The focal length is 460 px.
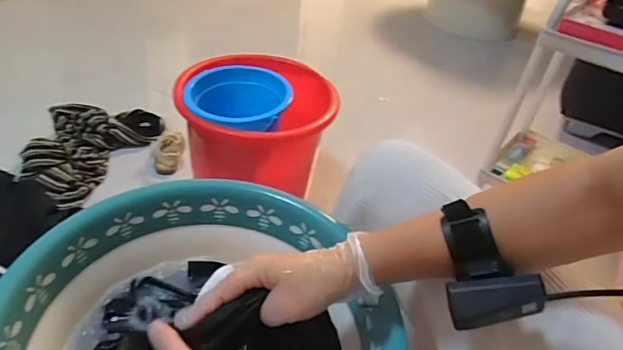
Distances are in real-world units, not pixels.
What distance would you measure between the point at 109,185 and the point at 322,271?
33.53 inches

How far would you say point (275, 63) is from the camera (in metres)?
1.090

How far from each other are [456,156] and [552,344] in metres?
1.901

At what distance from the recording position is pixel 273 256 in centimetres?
41.4

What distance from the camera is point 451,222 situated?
390mm

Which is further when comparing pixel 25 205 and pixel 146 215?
pixel 25 205

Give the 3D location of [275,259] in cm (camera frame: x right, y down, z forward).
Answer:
(-3.3, 7.4, 41.1)

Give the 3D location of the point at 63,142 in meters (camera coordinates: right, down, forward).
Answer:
(-0.636, -0.084, 1.135)

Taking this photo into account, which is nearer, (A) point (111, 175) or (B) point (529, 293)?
(B) point (529, 293)

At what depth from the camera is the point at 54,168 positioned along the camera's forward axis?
3.451 feet

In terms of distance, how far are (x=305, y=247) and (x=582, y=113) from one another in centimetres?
126.8

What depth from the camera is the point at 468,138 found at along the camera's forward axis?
2.237 m

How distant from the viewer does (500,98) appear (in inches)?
88.35

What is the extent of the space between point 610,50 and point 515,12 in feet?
6.160

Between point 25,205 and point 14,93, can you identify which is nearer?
point 25,205

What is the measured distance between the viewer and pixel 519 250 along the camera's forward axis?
39.0 cm

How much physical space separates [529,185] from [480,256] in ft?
0.238

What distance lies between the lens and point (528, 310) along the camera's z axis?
0.376 meters

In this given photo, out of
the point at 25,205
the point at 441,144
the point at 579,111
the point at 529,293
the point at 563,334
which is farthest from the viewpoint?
the point at 441,144

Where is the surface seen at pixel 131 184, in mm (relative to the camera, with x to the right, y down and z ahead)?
(-450, 23, 1123)

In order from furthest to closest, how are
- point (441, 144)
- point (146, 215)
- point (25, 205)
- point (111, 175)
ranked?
point (441, 144) → point (111, 175) → point (25, 205) → point (146, 215)

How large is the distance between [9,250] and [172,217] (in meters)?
0.492

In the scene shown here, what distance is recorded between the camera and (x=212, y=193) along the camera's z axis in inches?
22.17
